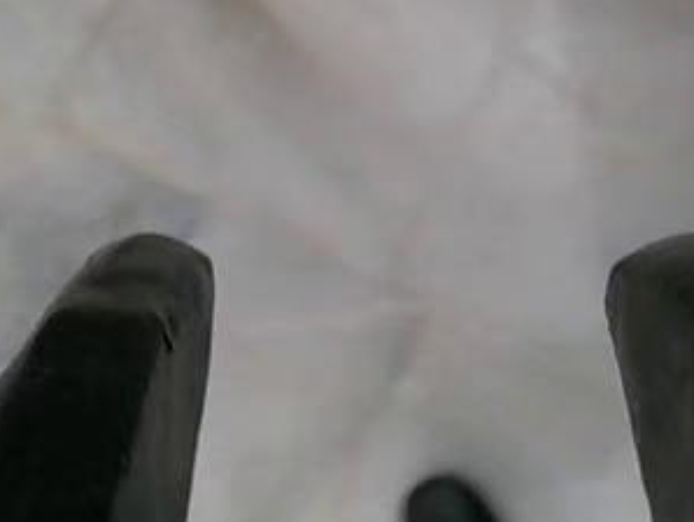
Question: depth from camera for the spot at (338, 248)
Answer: It's about 26.6 inches away.

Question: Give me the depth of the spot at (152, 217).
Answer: 26.9 inches, roughly.

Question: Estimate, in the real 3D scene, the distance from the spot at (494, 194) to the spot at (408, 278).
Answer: The distance is about 3.4 inches.

